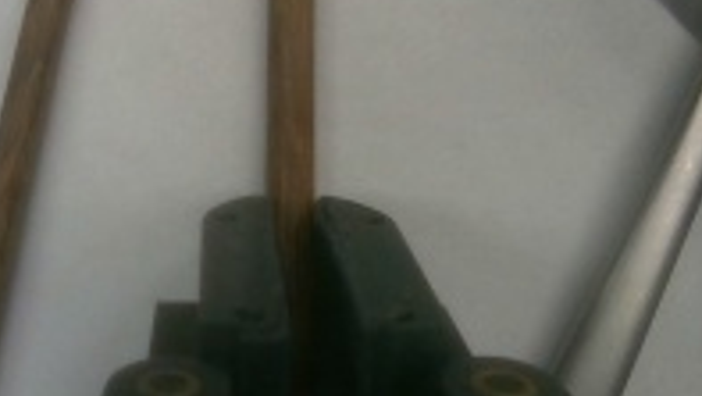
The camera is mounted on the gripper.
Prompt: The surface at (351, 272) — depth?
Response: Roughly 8 centimetres

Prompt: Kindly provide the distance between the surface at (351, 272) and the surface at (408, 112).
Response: Roughly 4 centimetres

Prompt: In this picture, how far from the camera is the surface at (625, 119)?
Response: Roughly 12 centimetres

